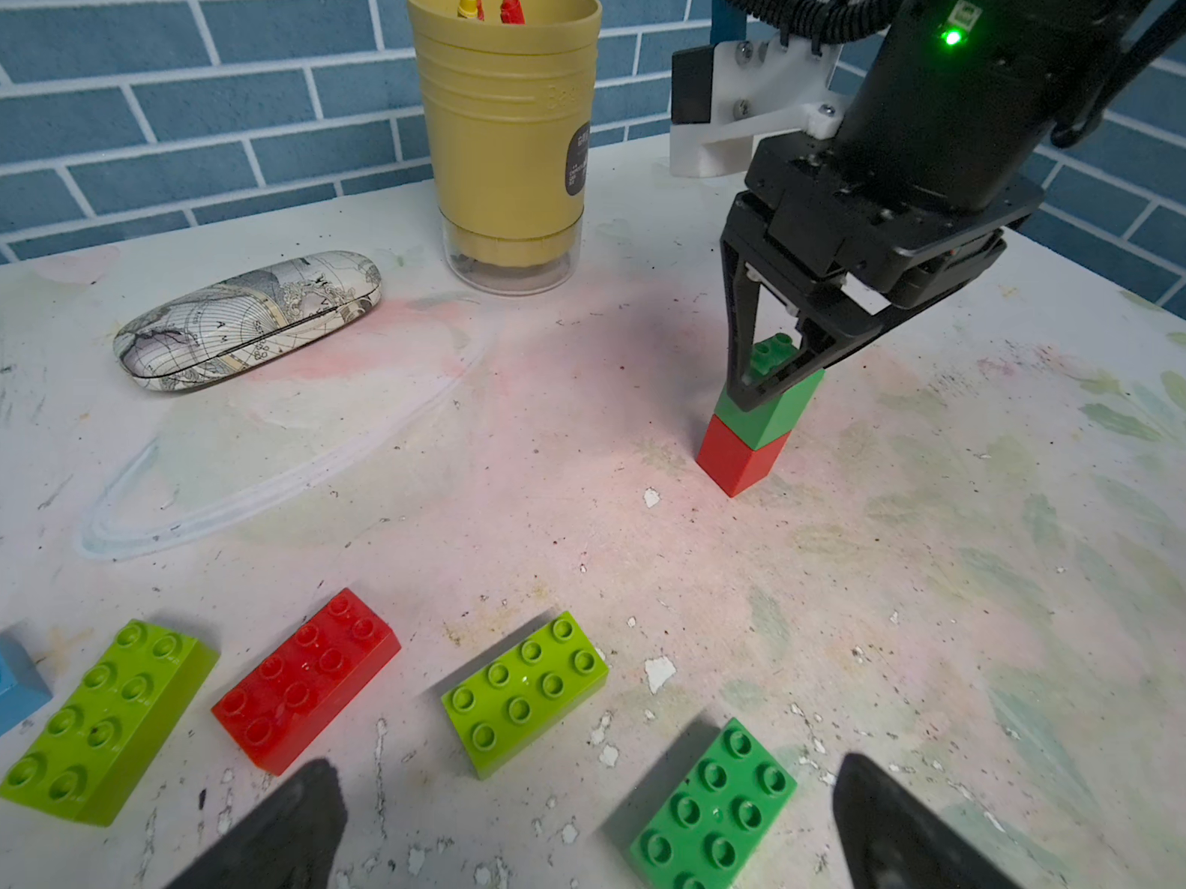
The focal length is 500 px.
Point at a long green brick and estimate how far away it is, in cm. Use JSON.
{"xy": [710, 812], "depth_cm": 18.7}
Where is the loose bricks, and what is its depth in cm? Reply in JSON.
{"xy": [305, 680], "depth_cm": 20.5}
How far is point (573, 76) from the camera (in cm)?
29.9
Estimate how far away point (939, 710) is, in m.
0.235
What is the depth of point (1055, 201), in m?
0.556
